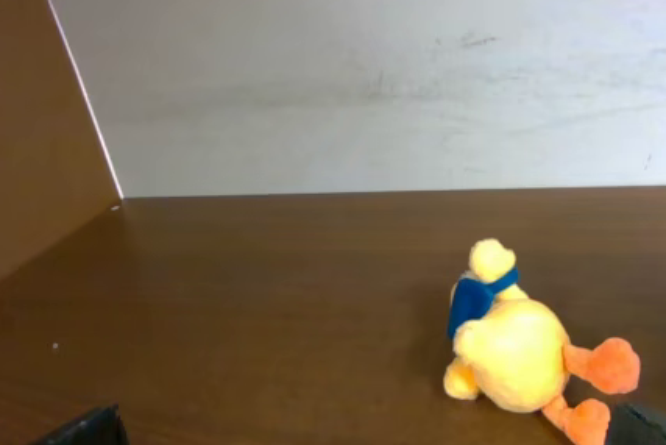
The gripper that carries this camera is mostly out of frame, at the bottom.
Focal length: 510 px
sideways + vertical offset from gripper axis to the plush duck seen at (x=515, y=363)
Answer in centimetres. Move 8.3 cm to the right and 11.2 cm down.
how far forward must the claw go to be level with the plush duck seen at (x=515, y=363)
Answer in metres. About 0.162 m.
